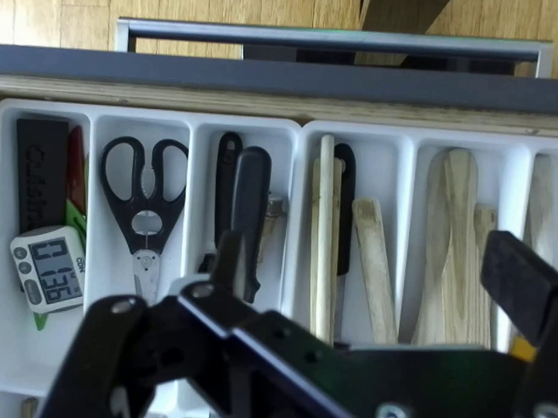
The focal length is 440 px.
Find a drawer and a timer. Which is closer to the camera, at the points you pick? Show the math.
Drawer: at (275, 84), depth ~ 33.1 cm
Timer: at (50, 269), depth ~ 43.0 cm
Depths: 33.1 < 43.0
Closer to the camera: drawer
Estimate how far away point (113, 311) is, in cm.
10.5
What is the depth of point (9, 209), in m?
0.420
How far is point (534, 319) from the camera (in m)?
0.130
